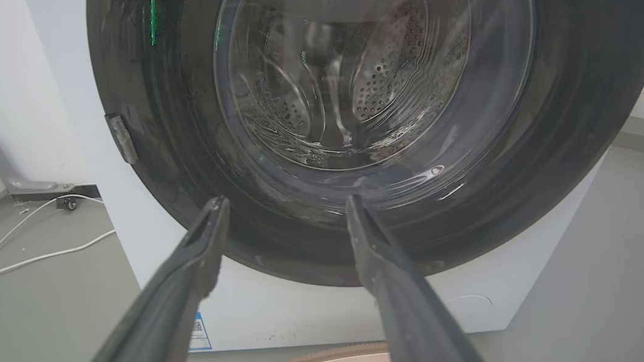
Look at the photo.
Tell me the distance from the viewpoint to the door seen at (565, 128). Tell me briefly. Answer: The depth is 312 millimeters.
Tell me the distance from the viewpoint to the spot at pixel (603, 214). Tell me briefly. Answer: The depth is 920 millimeters.
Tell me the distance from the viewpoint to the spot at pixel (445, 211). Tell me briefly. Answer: The depth is 368 millimeters.
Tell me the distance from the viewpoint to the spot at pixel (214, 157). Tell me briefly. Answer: The depth is 306 millimeters.
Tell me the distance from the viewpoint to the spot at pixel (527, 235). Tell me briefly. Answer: The depth is 438 millimeters.
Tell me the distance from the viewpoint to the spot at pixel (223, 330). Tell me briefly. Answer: The depth is 473 millimeters.
